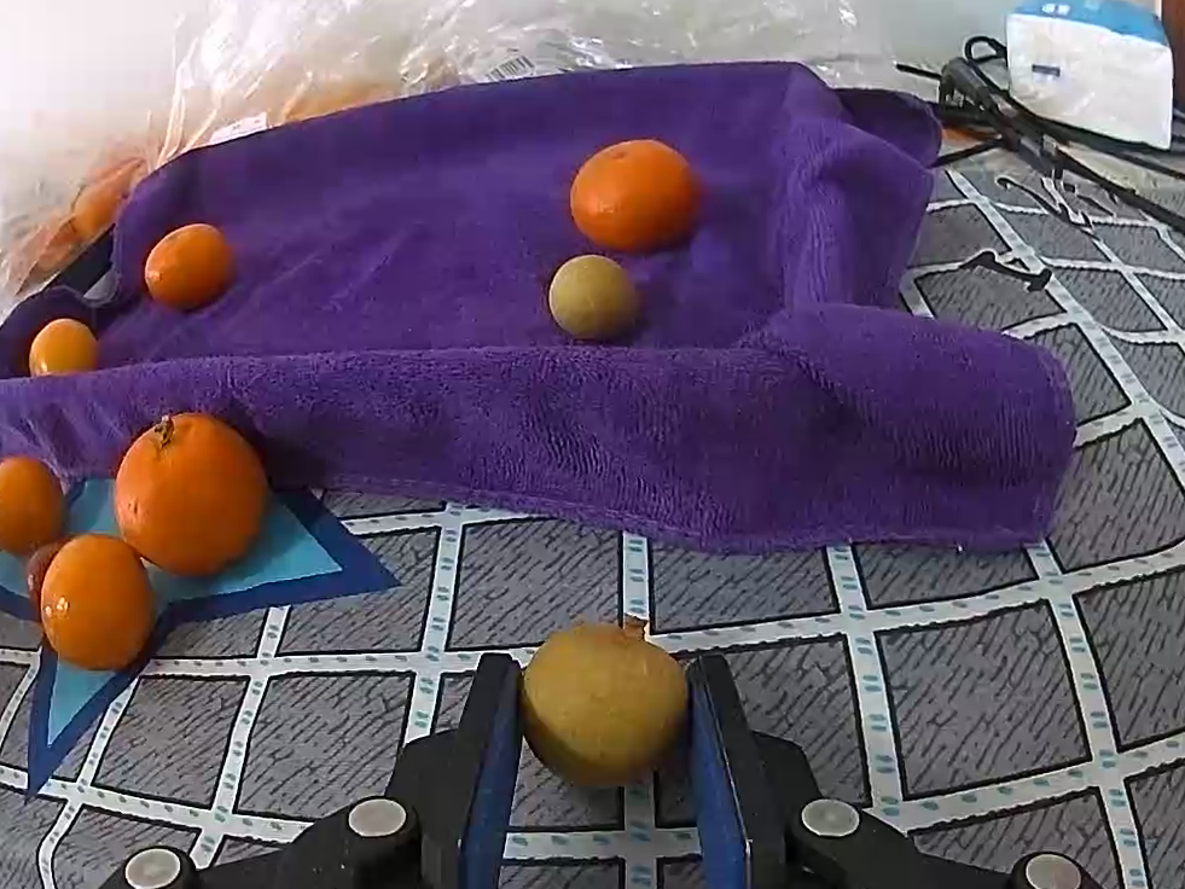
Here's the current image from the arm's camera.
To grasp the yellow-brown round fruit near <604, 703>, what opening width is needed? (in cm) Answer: 2.4 cm
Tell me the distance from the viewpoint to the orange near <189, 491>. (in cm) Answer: 15.7 cm
